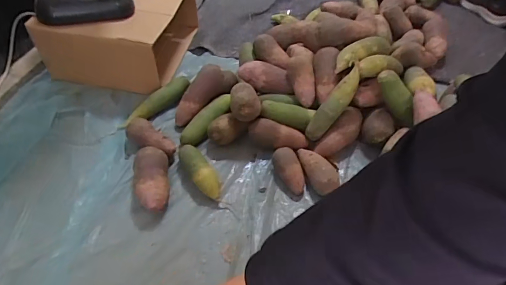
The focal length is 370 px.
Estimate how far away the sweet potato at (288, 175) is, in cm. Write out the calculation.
Edge pixels: (278, 148), (299, 196)
Physical span ≈ 11.7 cm
Span in pixels = √((299 − 278)² + (196 − 148)²) = 52 px
Distance from the camera = focal length × physical span ÷ span in pixels = 370 × 11.7 ÷ 52 = 83.2 cm
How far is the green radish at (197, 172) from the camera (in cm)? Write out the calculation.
Edge pixels: (180, 146), (220, 195)
Physical span ≈ 14.2 cm
Span in pixels = √((220 − 180)² + (195 − 146)²) = 63 px
Distance from the camera = focal length × physical span ÷ span in pixels = 370 × 14.2 ÷ 63 = 83.4 cm
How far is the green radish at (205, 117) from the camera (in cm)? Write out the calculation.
Edge pixels: (228, 94), (186, 144)
Physical span ≈ 16.2 cm
Span in pixels = √((228 − 186)² + (144 − 94)²) = 65 px
Distance from the camera = focal length × physical span ÷ span in pixels = 370 × 16.2 ÷ 65 = 92.2 cm
